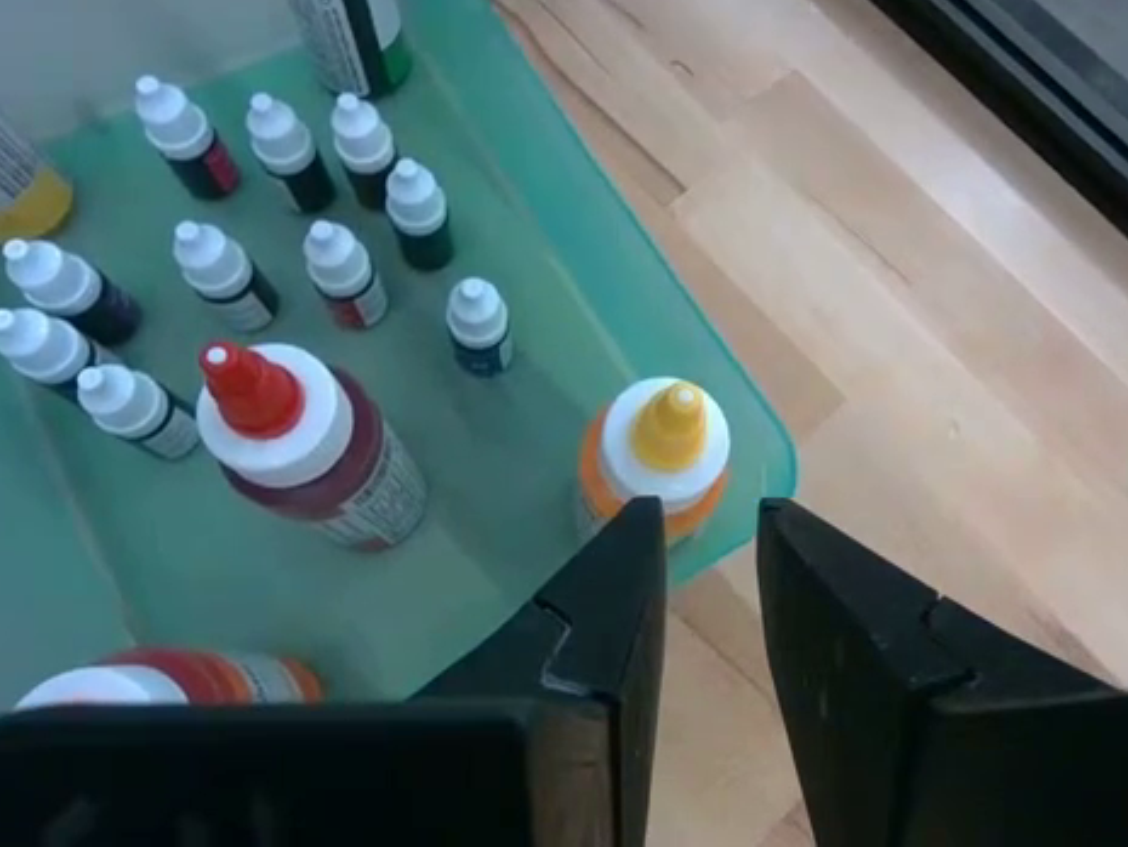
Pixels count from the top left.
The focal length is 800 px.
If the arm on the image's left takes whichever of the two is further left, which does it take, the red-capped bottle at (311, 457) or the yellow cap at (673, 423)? the red-capped bottle
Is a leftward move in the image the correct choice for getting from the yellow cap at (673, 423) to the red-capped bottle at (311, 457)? yes
